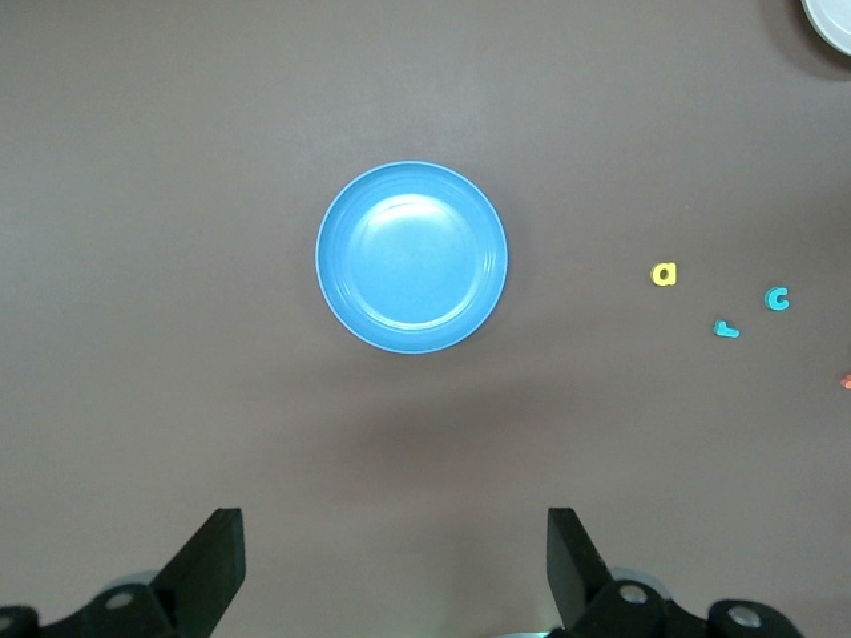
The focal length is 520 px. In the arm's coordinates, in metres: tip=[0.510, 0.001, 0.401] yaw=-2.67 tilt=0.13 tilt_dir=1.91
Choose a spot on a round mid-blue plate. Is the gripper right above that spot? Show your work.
Round mid-blue plate: at (412, 249)
Spot straight below the gripper: (426, 300)
Error right in the image ≈ -0.013 m
Error up in the image ≈ 0.055 m
Image right, in the arm's axes = (cos(yaw), sin(yaw)) = (cos(-2.67), sin(-2.67)) = (-0.891, -0.454)
Image up, in the arm's axes = (-sin(yaw), cos(yaw)) = (0.454, -0.891)
Move = error right × image right + error up × image up = -0.013 × (-0.891, -0.454) + 0.055 × (0.454, -0.891) = (0.037, -0.043) m
Goal = tip + move = (0.510, 0.001) + (0.037, -0.043) = (0.547, -0.042) m
Length of the move = √(0.037² + (-0.043)²) = 0.057 m
Lined up (within 0.02 m)? 0.057 ≥ 0.02, so no
